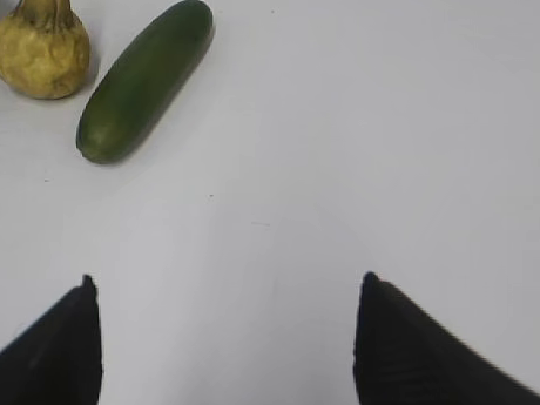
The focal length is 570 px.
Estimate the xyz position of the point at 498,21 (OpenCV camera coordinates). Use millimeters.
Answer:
(209, -166, 548)

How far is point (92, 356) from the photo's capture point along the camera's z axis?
108mm

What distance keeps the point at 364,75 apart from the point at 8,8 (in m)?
0.310

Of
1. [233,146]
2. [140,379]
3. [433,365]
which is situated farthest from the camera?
[233,146]

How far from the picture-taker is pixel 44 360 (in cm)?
8.6

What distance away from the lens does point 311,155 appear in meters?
0.434

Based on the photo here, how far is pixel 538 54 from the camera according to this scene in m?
0.527

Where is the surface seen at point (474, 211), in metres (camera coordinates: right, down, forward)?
(0.145, 0.007, 0.421)

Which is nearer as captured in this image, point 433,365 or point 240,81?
point 433,365

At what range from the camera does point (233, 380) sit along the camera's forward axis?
1.092ft

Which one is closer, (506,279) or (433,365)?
(433,365)

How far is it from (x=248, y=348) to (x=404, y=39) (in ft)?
1.045

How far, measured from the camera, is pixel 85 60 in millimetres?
421

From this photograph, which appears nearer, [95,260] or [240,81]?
[95,260]

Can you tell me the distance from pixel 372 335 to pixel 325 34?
0.439 metres

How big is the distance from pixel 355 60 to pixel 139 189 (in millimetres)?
222

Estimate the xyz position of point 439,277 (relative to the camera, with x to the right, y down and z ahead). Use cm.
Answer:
(11.1, 4.9, 38.7)

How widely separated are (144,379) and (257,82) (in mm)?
253

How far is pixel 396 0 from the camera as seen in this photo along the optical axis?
1.807 feet

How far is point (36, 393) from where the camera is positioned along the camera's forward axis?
81mm

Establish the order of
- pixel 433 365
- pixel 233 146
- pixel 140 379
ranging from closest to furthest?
1. pixel 433 365
2. pixel 140 379
3. pixel 233 146

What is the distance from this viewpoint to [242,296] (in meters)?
0.363

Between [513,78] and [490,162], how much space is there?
0.336ft
